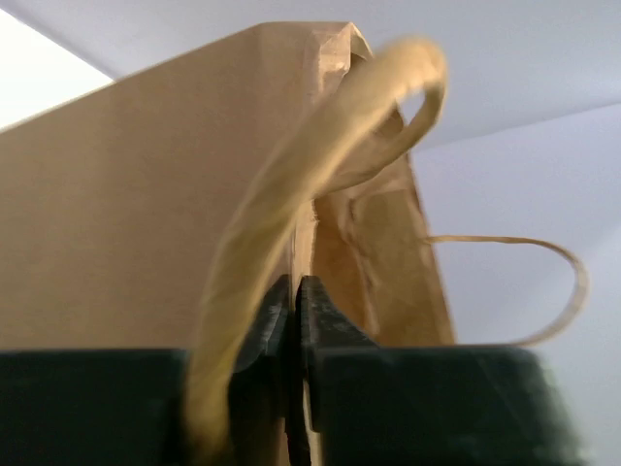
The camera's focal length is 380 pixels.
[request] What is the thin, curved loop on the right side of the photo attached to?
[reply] The side of the brown paper bag
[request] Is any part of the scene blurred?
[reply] Yes, parts of the scene are blurred.
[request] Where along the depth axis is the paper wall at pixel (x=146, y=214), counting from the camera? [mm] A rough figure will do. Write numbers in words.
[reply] one hundred seventy-four millimetres
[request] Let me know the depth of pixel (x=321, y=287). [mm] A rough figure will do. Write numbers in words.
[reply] one hundred twenty-five millimetres
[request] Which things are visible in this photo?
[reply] The photo shows a brown paper bag with looped handles, dark gripper fingers, and a pale wall or ceiling with a bright white area.
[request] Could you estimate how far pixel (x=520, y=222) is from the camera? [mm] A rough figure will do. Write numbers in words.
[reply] eight hundred forty-four millimetres
